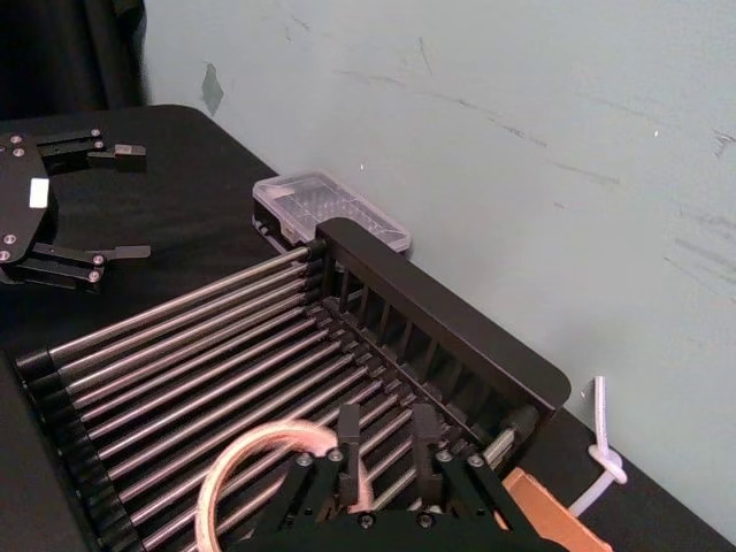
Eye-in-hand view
Prompt: is the spot at pixel (331, 358) behind the spot at pixel (155, 216) depth-wise
(yes/no)
Response: no

Prompt: Relative to the camera, is the spot at pixel (22, 398) nearer than the spot at pixel (428, 213)? (yes/no)
Response: yes

Prompt: Pick the nearer of the spot at pixel (613, 237) and the spot at pixel (539, 300).
Response: the spot at pixel (613, 237)

Prompt: please estimate depth for the spot at pixel (638, 154)
Response: 0.266m

Prompt: Say how far the spot at pixel (539, 300) is from the spot at pixel (613, 237).
Response: 0.079m

